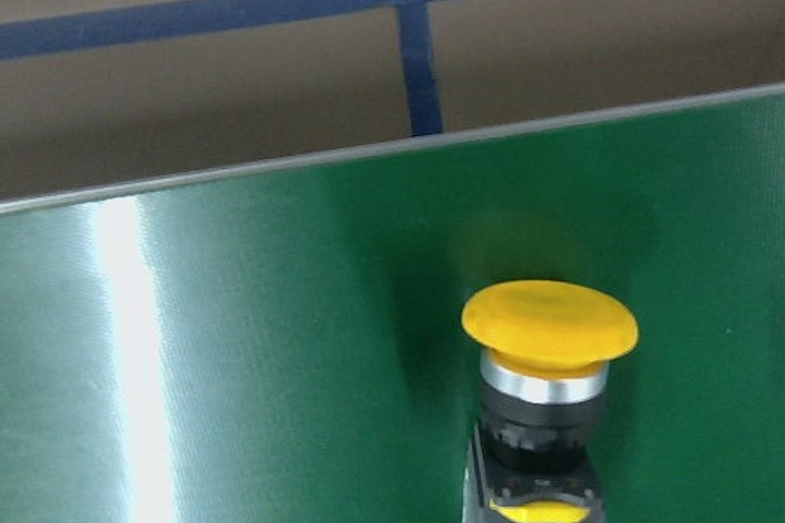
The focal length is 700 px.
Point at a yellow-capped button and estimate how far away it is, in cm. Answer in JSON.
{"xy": [550, 328], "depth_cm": 15.7}
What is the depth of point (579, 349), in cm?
15.6
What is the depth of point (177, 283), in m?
0.167
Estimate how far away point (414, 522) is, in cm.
19.0
